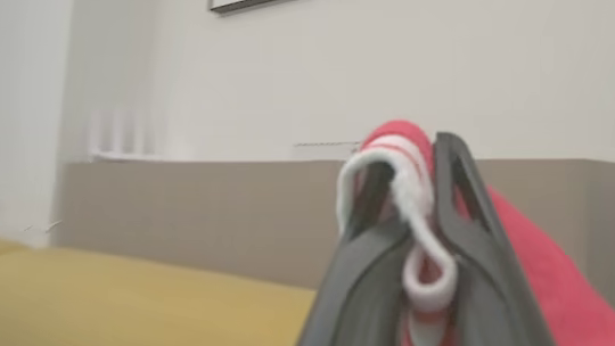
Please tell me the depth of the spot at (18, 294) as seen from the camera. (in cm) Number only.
108.2
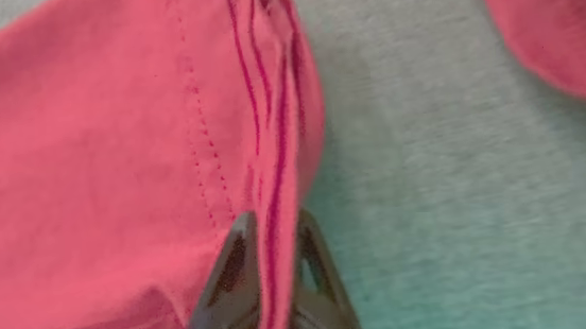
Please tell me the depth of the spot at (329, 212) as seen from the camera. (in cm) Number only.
11.5
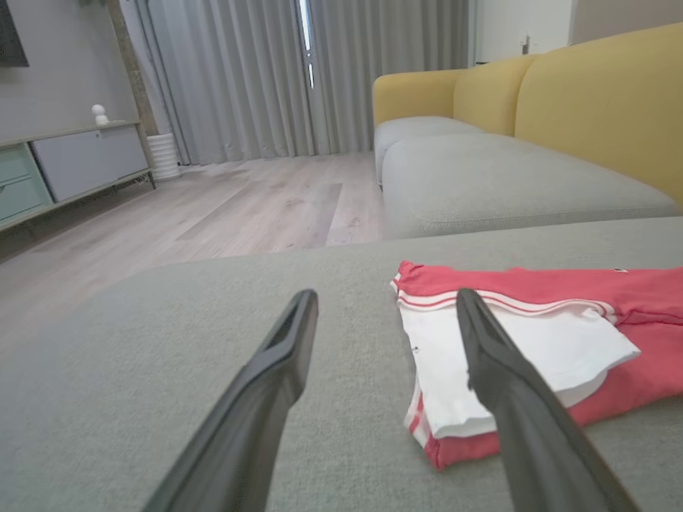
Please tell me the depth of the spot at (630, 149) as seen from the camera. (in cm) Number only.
77.0
